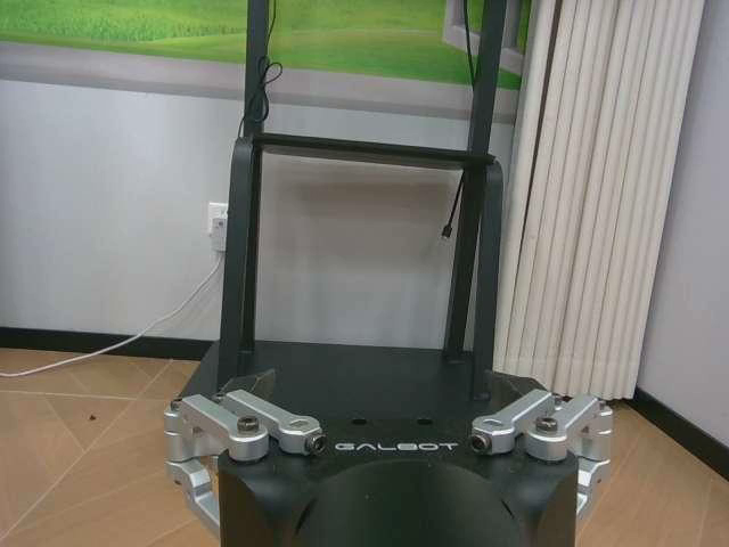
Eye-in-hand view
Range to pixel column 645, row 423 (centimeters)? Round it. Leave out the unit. 109
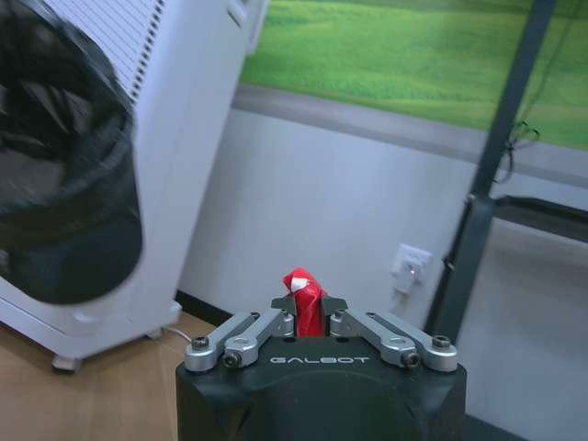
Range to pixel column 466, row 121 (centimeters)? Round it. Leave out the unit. 93
